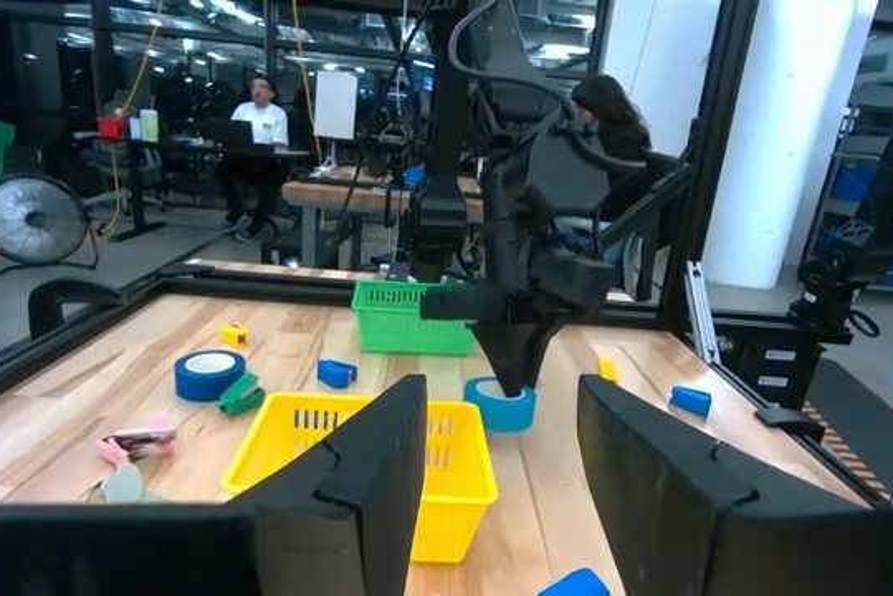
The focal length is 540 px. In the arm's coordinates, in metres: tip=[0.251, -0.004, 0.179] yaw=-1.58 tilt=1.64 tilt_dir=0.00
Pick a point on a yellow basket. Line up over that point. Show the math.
Yellow basket: pixel (458, 479)
Where the gripper would land: below the picture
Gap right in the picture ~ 0.007 m
Gap up in the picture ~ 0.242 m
Picture right, in the arm's axes = (cos(yaw), sin(yaw)) = (cos(-1.58), sin(-1.58)) = (-0.009, -1.000)
Picture up, in the arm's axes = (-sin(yaw), cos(yaw)) = (1.000, -0.009)
Move = gap right * picture right + gap up * picture up = 0.007 * (-0.009, -1.000) + 0.242 * (1.000, -0.009) = (0.242, -0.009) m
New position = tip + move = (0.251, -0.004) + (0.242, -0.009) = (0.493, -0.013) m
Length of the move = sqrt(0.242**2 + (-0.009)**2) = 0.242 m
Lined up before moving (within 0.02 m)? 0.242 >= 0.02, so no
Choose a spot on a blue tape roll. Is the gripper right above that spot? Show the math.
Blue tape roll: pixel (209, 371)
Where the gripper would land: below the picture
Gap right in the picture ~ -0.224 m
Gap up in the picture ~ 0.349 m
Picture right, in the arm's axes = (cos(yaw), sin(yaw)) = (cos(-1.58), sin(-1.58)) = (-0.009, -1.000)
Picture up, in the arm's axes = (-sin(yaw), cos(yaw)) = (1.000, -0.009)
Move = gap right * picture right + gap up * picture up = -0.224 * (-0.009, -1.000) + 0.349 * (1.000, -0.009) = (0.351, 0.221) m
New position = tip + move = (0.251, -0.004) + (0.351, 0.221) = (0.602, 0.217) m
Length of the move = sqrt(0.351**2 + 0.221**2) = 0.415 m
Lined up (within 0.02 m)? 0.415 >= 0.02, so no
